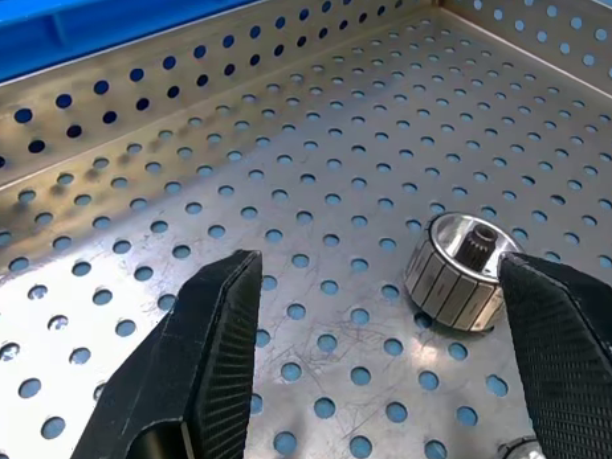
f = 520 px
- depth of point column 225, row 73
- Roughly 24.8 centimetres.
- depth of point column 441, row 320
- Roughly 16.7 centimetres.
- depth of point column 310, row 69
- Roughly 27.1 centimetres.
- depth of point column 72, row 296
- Roughly 17.2 centimetres.
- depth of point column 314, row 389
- Roughly 15.7 centimetres.
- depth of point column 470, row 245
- Roughly 16.5 centimetres.
